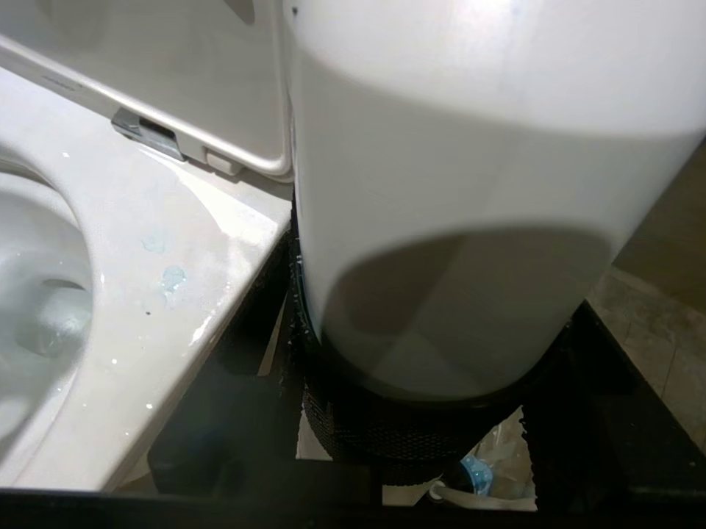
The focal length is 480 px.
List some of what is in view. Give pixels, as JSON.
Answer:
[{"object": "big white bottle", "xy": [482, 183]}]

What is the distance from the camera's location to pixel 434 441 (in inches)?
3.77

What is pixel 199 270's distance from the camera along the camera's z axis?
0.32m

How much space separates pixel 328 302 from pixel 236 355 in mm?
21

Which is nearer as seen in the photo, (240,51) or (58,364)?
(240,51)

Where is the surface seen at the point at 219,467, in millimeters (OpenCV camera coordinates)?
(-20, 30, 70)

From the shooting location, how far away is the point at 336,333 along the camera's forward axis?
3.23 inches

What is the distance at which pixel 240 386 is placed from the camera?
0.265ft

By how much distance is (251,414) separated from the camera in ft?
0.25

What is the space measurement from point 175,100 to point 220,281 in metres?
0.12

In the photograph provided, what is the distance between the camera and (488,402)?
86mm

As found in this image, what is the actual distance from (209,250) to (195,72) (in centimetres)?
11.5

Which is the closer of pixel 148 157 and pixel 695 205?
pixel 148 157

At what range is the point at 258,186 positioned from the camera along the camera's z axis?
1.091 feet

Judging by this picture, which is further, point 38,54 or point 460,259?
point 38,54

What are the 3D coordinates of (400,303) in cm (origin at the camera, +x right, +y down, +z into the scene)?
(0.7, 0.6, 6.9)

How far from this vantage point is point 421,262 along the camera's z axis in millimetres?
62
